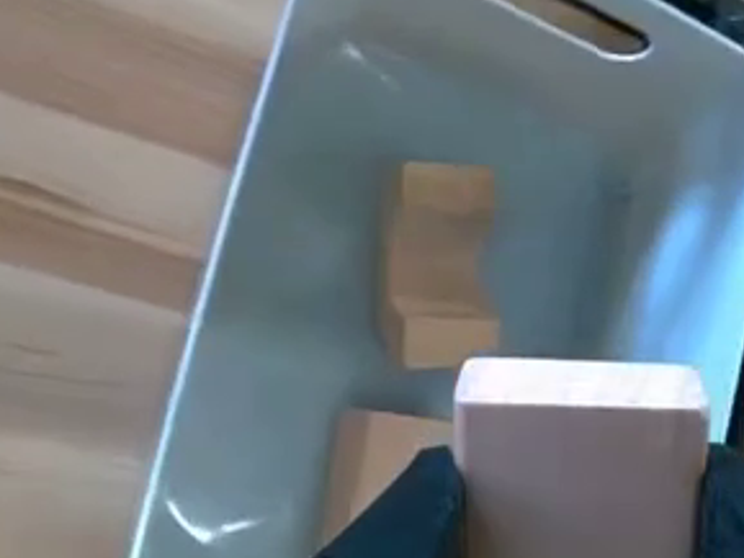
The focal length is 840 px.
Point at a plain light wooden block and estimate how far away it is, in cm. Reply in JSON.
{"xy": [436, 317], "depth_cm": 24.8}
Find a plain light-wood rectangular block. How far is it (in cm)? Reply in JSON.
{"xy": [379, 441], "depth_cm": 24.3}
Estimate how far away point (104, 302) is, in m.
0.24
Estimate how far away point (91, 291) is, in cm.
23.5
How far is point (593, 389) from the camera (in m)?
0.10
